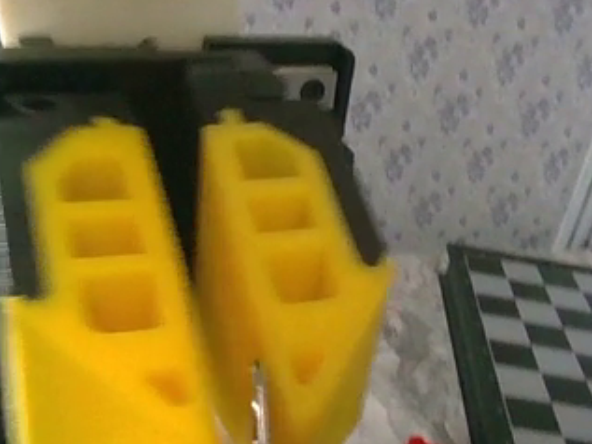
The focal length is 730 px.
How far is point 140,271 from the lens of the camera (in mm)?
106

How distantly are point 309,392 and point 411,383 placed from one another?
59.0 cm

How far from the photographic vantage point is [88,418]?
9.8cm

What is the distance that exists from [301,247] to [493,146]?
852mm

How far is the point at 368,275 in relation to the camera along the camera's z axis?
118 mm

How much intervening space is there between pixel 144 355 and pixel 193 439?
0.013 m

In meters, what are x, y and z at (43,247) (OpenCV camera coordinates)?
(-0.037, 0.004, 0.105)

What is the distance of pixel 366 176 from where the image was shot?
88.7cm

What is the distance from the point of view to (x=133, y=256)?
0.356 feet

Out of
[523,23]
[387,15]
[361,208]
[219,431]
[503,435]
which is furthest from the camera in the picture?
[523,23]

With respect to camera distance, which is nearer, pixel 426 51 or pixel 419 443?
pixel 419 443

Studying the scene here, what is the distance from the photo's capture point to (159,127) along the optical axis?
14.8 cm

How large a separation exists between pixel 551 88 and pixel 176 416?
901 mm

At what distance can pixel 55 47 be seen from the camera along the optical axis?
0.457 feet

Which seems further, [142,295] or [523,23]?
[523,23]

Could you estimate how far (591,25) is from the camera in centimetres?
88.6

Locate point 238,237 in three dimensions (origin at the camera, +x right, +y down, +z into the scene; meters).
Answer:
(-0.009, 0.003, 0.116)
